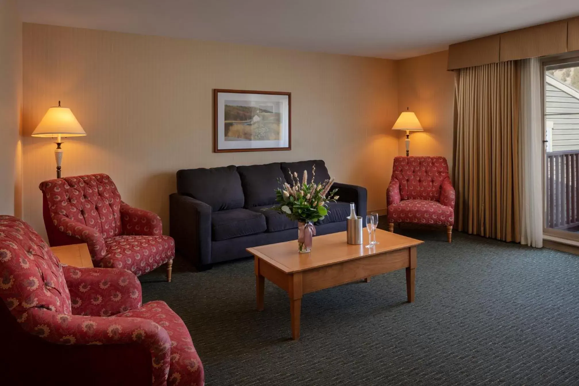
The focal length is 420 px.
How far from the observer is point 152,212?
416 cm

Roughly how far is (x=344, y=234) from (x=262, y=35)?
2.50m

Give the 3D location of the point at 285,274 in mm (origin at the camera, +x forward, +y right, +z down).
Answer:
(2711, -27, 525)

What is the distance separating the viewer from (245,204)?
486 centimetres

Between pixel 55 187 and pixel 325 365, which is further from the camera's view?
pixel 55 187

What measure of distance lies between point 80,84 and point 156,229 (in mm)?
1794

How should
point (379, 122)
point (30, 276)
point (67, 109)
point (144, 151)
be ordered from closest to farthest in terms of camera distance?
point (30, 276)
point (67, 109)
point (144, 151)
point (379, 122)

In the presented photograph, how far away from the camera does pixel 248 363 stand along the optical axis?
7.89 feet

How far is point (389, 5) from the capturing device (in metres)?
3.63

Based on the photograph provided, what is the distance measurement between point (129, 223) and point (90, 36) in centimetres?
201

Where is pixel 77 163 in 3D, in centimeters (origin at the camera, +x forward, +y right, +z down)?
(431, -218, -30)

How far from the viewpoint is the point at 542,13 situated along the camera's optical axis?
3916 millimetres

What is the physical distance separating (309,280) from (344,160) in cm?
355

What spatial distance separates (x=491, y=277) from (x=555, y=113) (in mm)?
2164

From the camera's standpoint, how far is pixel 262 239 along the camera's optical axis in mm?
4359

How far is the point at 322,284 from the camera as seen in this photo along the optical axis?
9.21 feet

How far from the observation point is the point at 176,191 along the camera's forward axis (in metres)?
4.85

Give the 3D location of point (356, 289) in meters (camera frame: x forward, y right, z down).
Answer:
(3.52, 0.56, 0.81)

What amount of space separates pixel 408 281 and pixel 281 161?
2.78 meters

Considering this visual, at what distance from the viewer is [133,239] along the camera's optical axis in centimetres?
353

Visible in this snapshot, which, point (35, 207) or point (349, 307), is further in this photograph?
point (35, 207)

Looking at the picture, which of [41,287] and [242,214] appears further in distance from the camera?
[242,214]

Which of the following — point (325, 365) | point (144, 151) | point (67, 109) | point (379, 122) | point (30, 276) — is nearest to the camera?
point (30, 276)
